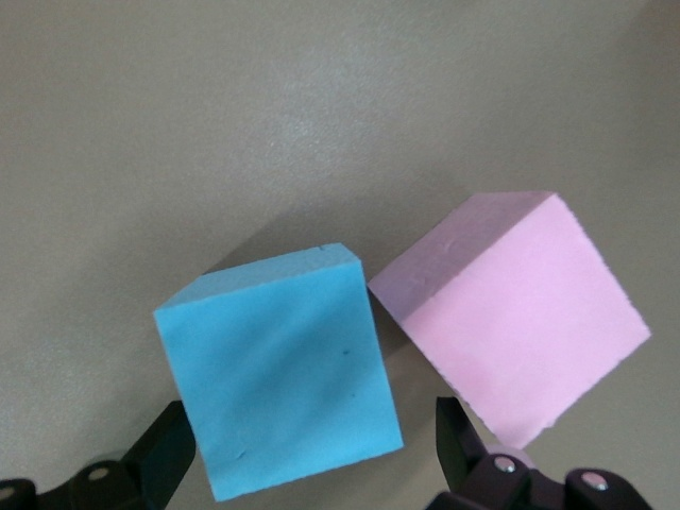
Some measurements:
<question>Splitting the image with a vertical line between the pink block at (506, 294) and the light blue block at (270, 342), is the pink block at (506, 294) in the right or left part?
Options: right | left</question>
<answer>right</answer>
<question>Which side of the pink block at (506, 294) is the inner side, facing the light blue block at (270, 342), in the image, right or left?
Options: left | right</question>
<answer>left</answer>
